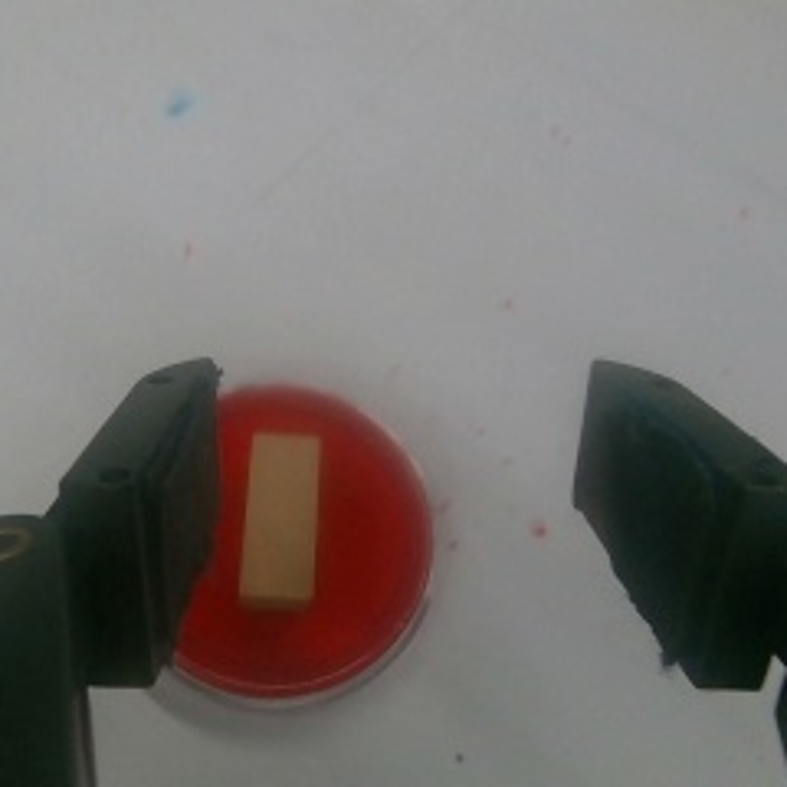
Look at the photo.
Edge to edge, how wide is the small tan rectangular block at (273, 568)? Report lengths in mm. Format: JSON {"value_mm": 14}
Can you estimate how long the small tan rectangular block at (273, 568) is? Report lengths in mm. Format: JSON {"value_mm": 37}
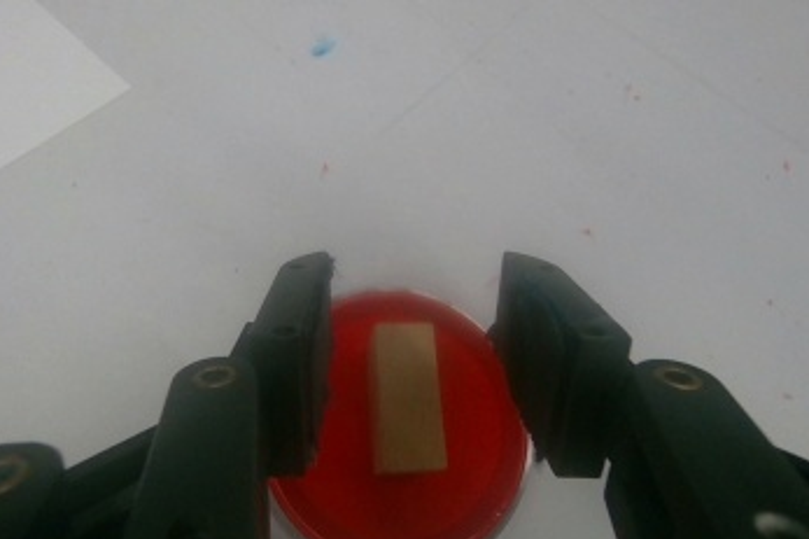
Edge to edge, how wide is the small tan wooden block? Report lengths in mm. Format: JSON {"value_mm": 17}
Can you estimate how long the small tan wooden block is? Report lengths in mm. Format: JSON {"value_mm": 35}
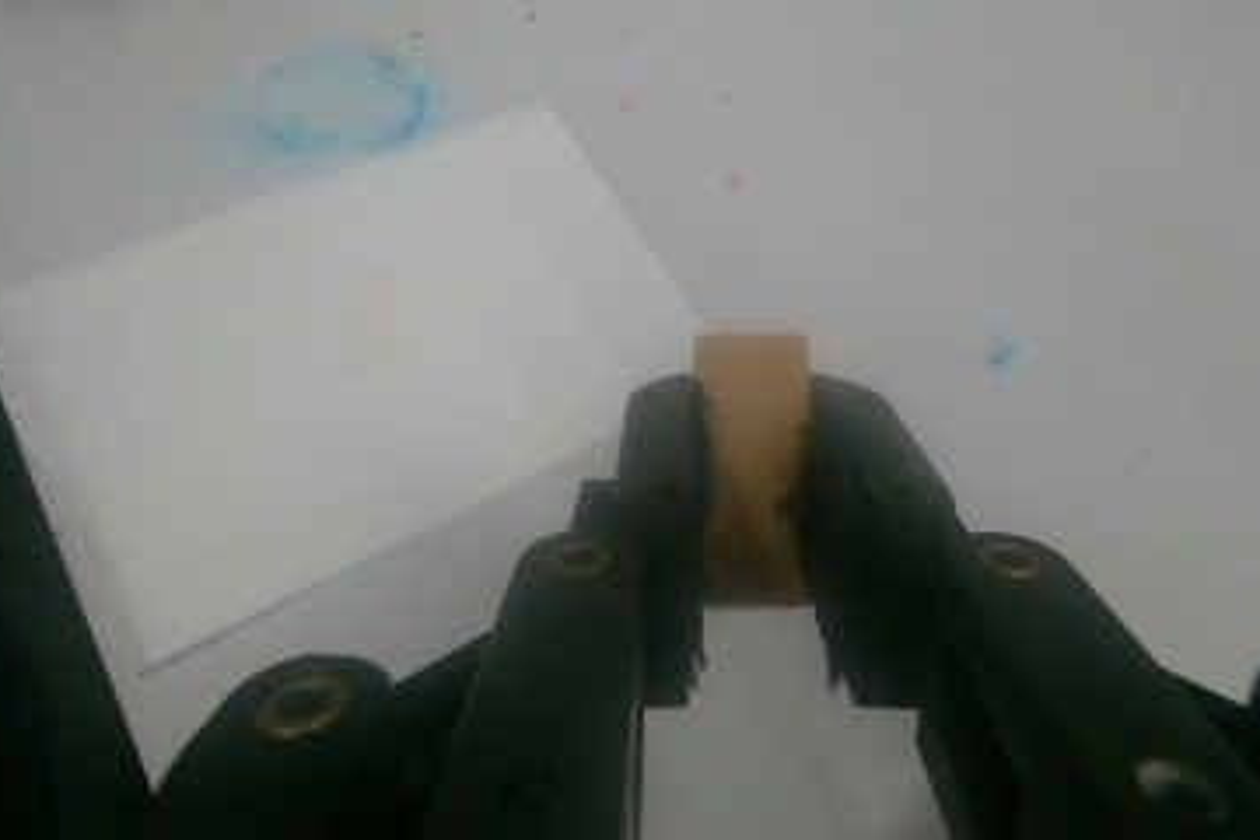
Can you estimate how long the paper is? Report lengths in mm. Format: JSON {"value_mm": 154}
